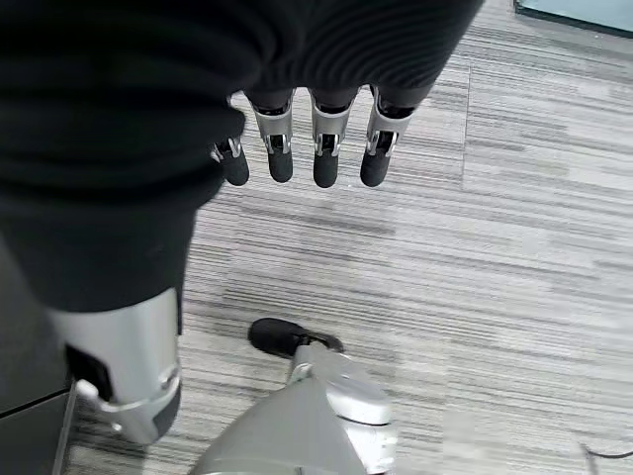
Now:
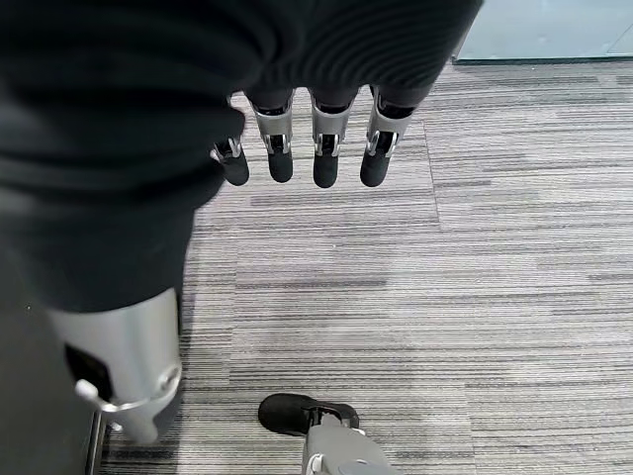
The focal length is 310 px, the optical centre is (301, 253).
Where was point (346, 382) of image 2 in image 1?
[337, 318]
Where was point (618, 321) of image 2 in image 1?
[611, 308]
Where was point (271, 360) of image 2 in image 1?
[266, 286]
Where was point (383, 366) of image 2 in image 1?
[375, 310]
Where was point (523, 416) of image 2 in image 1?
[499, 377]
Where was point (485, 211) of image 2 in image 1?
[510, 178]
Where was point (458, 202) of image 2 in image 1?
[486, 163]
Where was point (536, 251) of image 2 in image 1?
[551, 228]
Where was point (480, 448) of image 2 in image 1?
[452, 398]
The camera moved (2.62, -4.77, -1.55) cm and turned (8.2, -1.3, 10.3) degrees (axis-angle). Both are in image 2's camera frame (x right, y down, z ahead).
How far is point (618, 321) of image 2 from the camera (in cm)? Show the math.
Same point in image 1: (611, 308)
Lens distortion: small
Without the rotation = (611, 308) rotated by (-8.2, 1.3, -10.3) degrees = (642, 296)
Parallax in y = 296 - 321 = -25 px
Pixels from centre = 296 - 253 = 43 px
Depth = (focal length * move down - pixels from centre * move ahead) / parallax = (310 * (-4.77) - 43 * (-1.55)) / (-25) = (-1478.7 - (-66.65)) / (-25) = -1412.05 / (-25) = 56.5 cm
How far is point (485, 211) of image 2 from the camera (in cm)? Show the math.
Same point in image 1: (510, 178)
Lens distortion: small
Without the rotation = (510, 178) rotated by (-8.2, 1.3, -10.3) degrees = (501, 187)
Parallax in y = 187 - 211 = -24 px
Pixels from centre = 187 - 253 = -66 px
Depth = (focal length * move down - pixels from centre * move ahead) / parallax = (310 * (-4.77) - (-66) * (-1.55)) / (-24) = (-1478.7 - 102.3) / (-24) = -1581 / (-24) = 65.9 cm
